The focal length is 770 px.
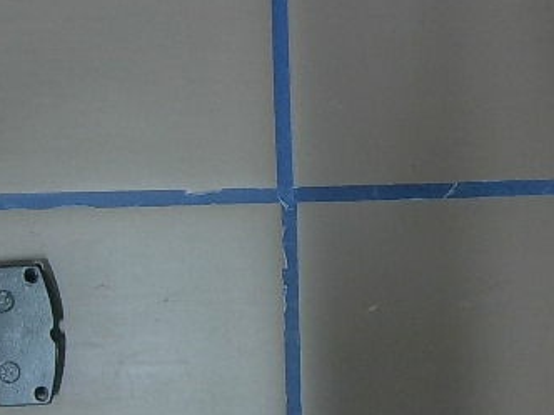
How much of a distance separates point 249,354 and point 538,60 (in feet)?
0.848

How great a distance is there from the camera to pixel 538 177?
48.2 centimetres

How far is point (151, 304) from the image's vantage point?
19.34 inches

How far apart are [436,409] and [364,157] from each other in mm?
170

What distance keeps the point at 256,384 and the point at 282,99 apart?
18.2 cm

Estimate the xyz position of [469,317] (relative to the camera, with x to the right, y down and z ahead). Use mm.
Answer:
(124, 71, 489)

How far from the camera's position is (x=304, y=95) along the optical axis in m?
0.481

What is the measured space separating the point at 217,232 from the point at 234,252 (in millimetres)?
16

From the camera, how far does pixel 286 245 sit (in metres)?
0.487

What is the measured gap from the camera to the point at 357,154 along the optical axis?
19.01 inches

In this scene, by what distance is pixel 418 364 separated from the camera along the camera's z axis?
49.1cm

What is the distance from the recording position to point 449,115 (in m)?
0.480

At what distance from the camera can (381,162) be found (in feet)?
1.584

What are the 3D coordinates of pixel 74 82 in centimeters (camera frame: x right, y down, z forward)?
(-12.3, -7.6, 48.3)

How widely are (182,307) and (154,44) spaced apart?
164mm

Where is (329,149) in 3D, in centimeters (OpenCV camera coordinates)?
(3.3, -3.6, 48.3)

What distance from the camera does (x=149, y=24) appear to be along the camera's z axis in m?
0.479

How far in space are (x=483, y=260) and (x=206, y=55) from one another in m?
0.215
